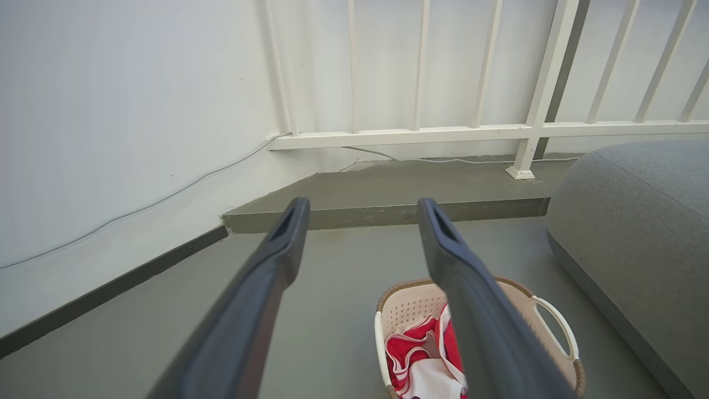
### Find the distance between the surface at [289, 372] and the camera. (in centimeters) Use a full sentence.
The surface at [289, 372] has a depth from the camera of 51.2 centimeters.

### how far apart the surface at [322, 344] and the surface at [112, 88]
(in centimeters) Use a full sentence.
A string stretched from the surface at [322, 344] to the surface at [112, 88] would measure 68.6 centimeters.

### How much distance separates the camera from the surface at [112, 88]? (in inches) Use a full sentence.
The range from the camera to the surface at [112, 88] is 21.5 inches.

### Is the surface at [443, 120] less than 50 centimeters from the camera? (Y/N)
N.

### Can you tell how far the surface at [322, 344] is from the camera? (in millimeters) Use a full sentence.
In this image, the depth of the surface at [322, 344] is roughly 556 millimeters.

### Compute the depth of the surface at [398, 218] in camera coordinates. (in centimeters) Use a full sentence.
Looking through the camera, the surface at [398, 218] is about 85.9 centimeters away.

